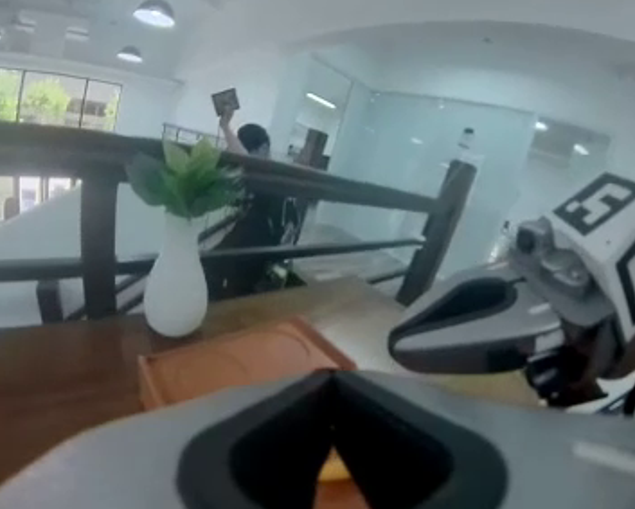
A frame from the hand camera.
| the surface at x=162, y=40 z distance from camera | 4675 mm |
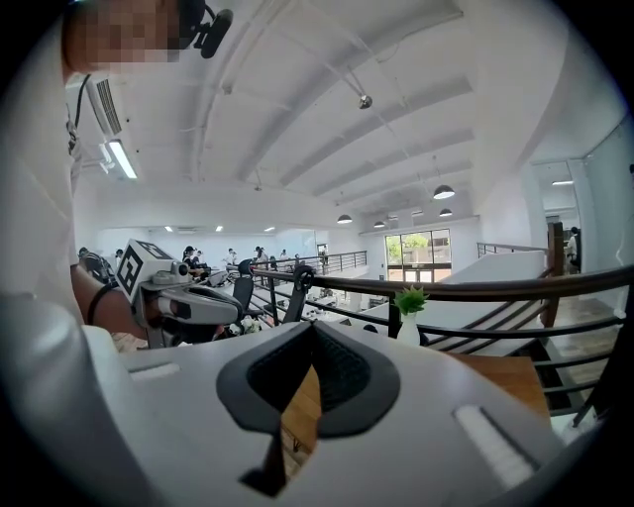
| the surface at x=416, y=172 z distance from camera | 4163 mm |
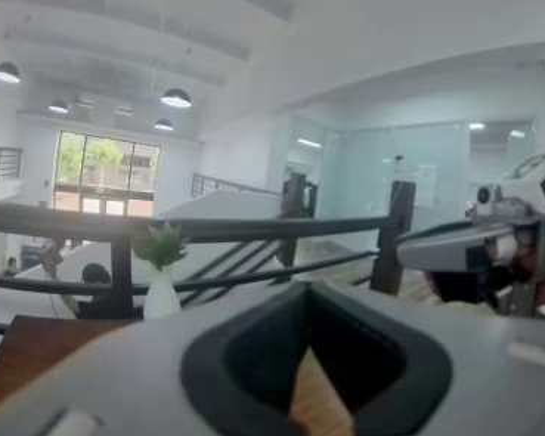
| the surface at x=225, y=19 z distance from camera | 2958 mm |
